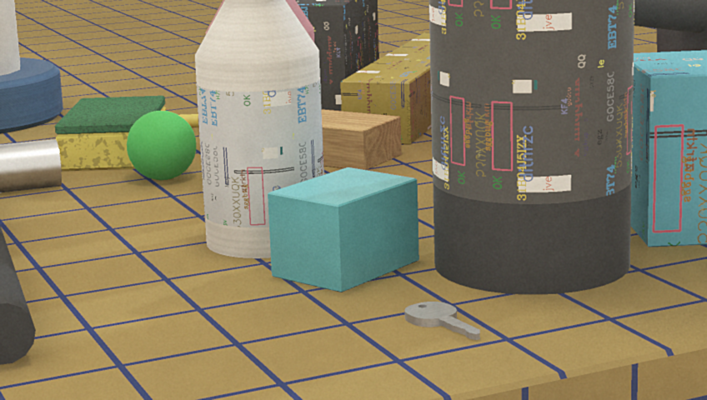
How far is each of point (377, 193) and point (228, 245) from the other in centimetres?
8.8

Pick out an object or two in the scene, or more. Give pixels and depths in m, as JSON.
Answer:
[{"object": "block", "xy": [343, 228], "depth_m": 0.627}, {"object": "key", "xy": [439, 317], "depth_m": 0.587}]

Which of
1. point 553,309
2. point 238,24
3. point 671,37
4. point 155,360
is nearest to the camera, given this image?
point 155,360

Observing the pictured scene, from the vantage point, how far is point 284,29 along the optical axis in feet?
2.205

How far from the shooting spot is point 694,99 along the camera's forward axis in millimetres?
664

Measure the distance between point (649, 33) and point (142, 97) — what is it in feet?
1.809

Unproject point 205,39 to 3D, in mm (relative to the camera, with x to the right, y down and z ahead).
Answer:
(-69, -75, 682)

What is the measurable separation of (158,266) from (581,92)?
21.4cm

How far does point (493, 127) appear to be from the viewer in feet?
1.994

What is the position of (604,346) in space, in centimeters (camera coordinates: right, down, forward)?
(9.6, 5.6, 56.0)

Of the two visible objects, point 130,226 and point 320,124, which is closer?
point 320,124

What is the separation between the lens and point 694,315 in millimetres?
590

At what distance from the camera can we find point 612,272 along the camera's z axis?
2.075ft

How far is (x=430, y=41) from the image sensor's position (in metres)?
0.635

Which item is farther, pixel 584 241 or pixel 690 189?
pixel 690 189

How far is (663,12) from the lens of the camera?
80.2 centimetres

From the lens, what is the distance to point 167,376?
1.789 feet

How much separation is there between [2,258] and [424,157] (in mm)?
322
